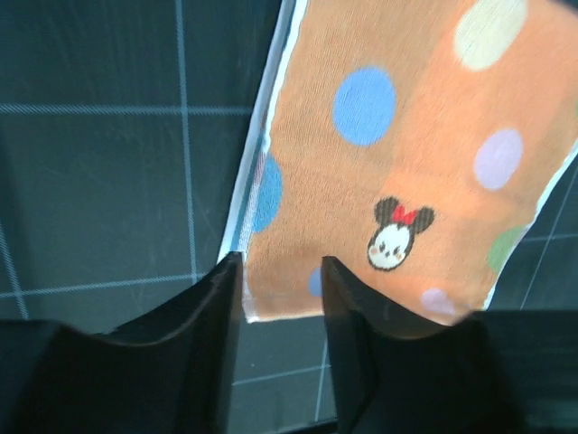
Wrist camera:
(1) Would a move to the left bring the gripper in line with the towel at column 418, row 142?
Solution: no
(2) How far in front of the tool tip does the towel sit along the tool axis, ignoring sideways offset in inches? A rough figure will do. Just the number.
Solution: 4
